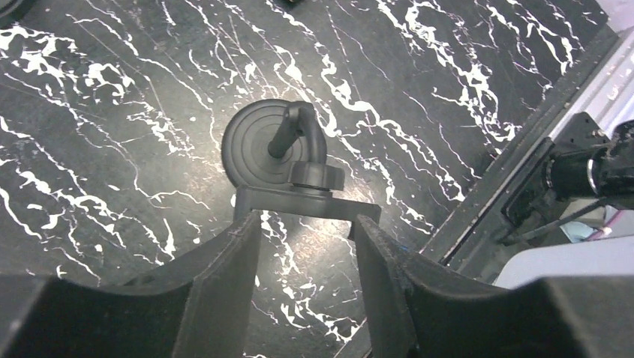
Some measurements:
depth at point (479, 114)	16.7 in.
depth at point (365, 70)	15.3 in.
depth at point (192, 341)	2.5 in.
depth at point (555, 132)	17.8 in.
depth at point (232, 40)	13.9 in.
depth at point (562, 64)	18.3 in.
